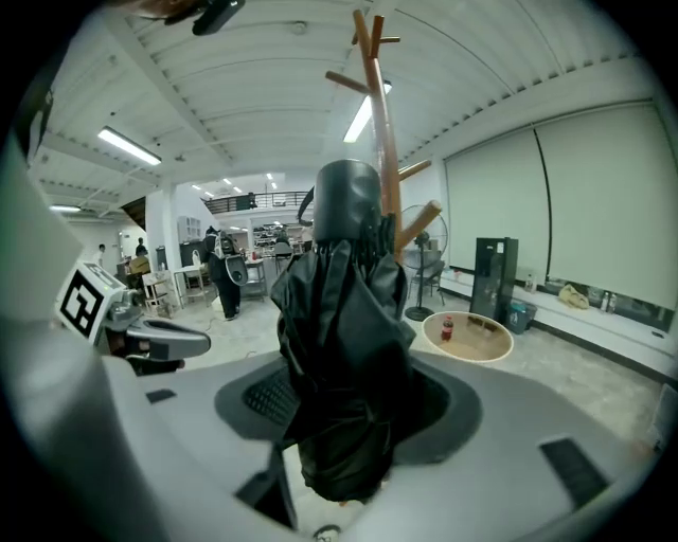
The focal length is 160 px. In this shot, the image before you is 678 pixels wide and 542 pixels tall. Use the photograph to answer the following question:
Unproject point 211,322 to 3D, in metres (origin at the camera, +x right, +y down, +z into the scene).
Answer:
(-2.093, 0.845, 1.990)

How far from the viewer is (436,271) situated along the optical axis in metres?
2.18

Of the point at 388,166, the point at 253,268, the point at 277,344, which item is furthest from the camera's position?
the point at 253,268

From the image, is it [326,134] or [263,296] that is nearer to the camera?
[326,134]

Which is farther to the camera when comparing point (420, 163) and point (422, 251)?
point (422, 251)

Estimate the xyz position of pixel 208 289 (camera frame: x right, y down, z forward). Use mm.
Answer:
(-3178, 493, 3012)

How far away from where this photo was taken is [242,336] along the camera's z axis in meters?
1.71

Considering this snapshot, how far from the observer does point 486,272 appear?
1.49 m

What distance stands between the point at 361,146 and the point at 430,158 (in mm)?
1413

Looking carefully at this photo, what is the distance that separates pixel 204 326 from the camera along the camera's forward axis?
1.85 meters

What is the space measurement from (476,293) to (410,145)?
3.03 metres

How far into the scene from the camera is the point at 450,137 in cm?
199.5

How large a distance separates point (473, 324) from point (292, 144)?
146.65 inches

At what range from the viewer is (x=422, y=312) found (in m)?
2.06

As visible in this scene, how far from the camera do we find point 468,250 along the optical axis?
2459 mm

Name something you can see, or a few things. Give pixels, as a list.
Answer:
- black umbrella [344, 317]

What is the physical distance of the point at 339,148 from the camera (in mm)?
2801

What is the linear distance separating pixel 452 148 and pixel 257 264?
412.5 centimetres
